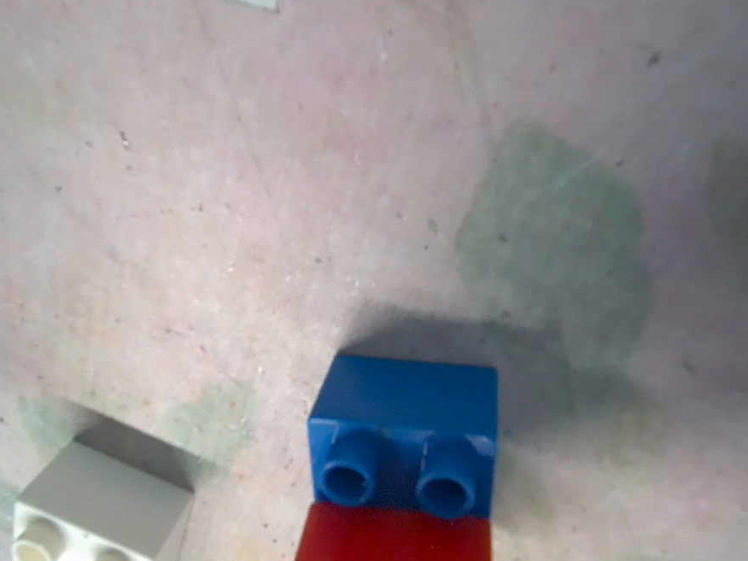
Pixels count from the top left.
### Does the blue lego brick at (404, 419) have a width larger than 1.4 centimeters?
Yes.

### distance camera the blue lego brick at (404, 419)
Roughly 0.094 meters.

